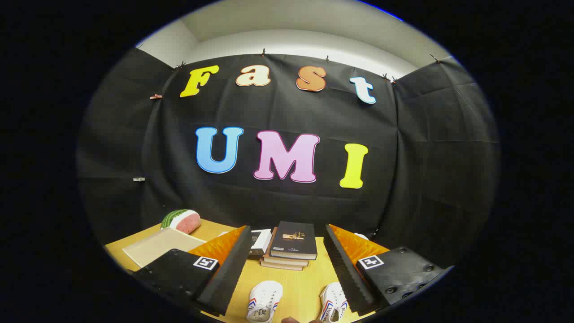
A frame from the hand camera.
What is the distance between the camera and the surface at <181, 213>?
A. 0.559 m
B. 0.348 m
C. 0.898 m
A
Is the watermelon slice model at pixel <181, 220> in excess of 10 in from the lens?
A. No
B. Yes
B
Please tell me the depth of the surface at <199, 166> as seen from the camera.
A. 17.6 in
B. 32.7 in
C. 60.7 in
B
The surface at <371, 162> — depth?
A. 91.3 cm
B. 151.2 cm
A
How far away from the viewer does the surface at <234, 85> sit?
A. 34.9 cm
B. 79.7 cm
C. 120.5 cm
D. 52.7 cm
B
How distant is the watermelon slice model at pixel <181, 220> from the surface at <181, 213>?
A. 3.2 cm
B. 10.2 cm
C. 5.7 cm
C
